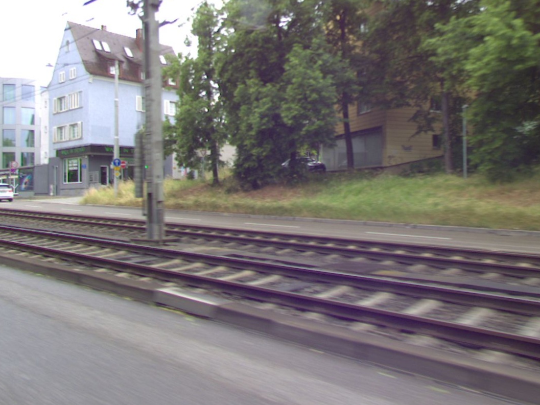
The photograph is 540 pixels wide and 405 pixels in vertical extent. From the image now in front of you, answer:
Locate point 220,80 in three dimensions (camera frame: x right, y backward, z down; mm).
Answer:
(-3495, -35932, -8416)

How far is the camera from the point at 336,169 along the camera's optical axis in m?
34.7

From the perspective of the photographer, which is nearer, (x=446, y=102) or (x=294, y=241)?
(x=294, y=241)

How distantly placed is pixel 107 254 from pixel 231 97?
75.8 ft

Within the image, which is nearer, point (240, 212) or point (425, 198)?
point (425, 198)

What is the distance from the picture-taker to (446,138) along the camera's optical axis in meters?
29.5

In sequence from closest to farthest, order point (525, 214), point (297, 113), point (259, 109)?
1. point (525, 214)
2. point (297, 113)
3. point (259, 109)

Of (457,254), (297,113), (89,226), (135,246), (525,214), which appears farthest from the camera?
(297,113)

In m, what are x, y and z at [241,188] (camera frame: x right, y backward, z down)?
(-1.67, -30.31, -0.80)

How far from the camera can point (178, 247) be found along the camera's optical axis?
11770mm

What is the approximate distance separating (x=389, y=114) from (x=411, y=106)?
2.10 metres

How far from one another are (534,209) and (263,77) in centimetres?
1652

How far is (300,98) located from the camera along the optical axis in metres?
25.4

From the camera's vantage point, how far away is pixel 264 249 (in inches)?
454

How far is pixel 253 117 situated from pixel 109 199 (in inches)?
632

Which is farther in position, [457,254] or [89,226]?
[89,226]

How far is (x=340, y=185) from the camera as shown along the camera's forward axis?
27.8 metres

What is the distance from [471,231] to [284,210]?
369 inches

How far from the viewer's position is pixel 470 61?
20154 millimetres

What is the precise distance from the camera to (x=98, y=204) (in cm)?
3748

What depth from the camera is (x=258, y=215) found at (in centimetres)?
2540

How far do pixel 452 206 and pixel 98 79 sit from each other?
137ft

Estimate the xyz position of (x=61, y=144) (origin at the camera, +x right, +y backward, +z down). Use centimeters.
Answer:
(-2181, -5414, -597)
